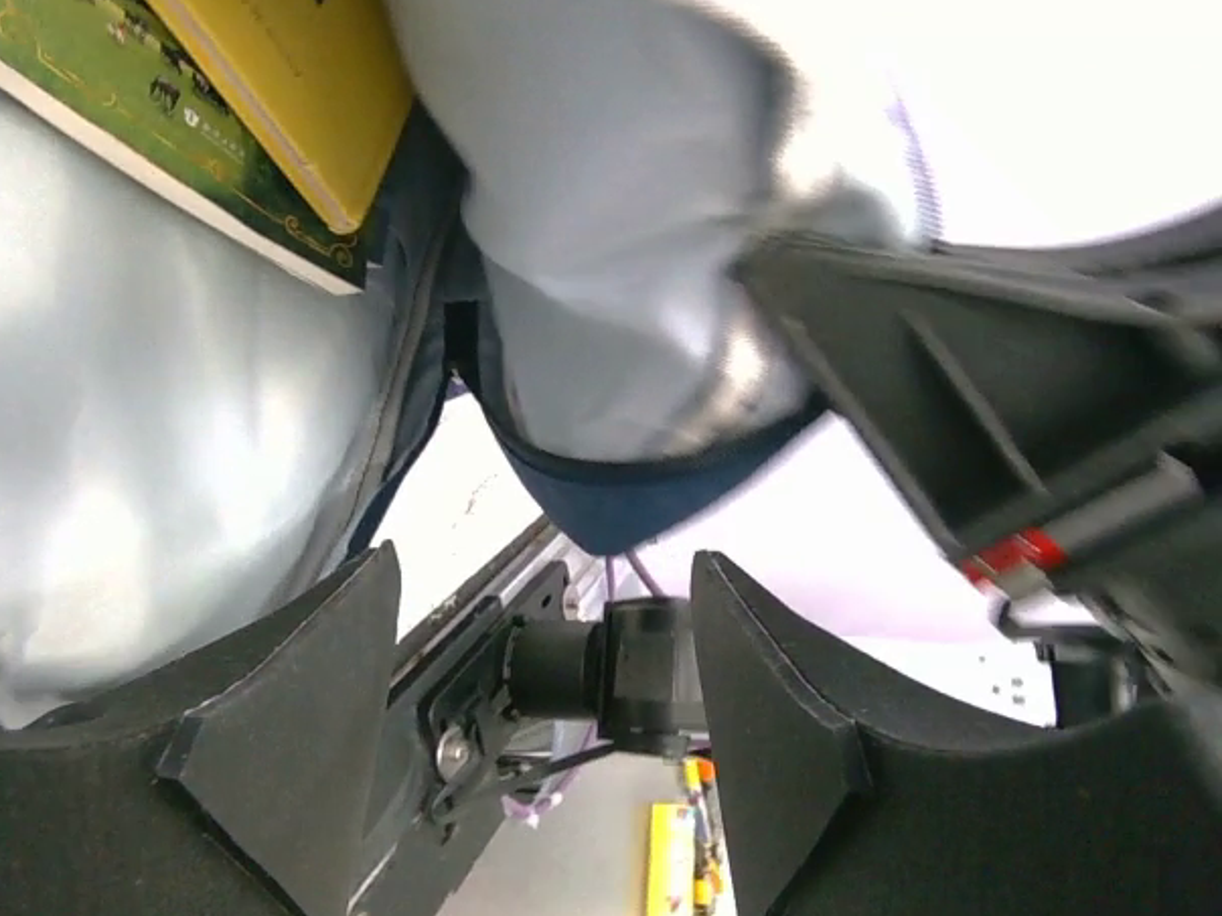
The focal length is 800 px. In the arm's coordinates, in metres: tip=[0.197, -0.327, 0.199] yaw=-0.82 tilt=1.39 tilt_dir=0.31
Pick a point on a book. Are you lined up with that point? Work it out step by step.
Book: at (13, 13)
Going straight down, the gripper lands at: (94, 587)
Error right in the image: about -0.059 m
Error up in the image: about 0.106 m
Image right, in the arm's axes = (cos(yaw), sin(yaw)) = (cos(-0.82), sin(-0.82)) = (0.682, -0.731)
Image up, in the arm's axes = (-sin(yaw), cos(yaw)) = (0.731, 0.682)
Move = error right * image right + error up * image up = -0.059 * (0.682, -0.731) + 0.106 * (0.731, 0.682) = (0.037, 0.115) m
Goal = tip + move = (0.197, -0.327) + (0.037, 0.115) = (0.234, -0.212) m
Distance to move = sqrt(0.037^2 + 0.115^2) = 0.121 m
Lined up (within 0.02 m)? 0.121 >= 0.02, so no
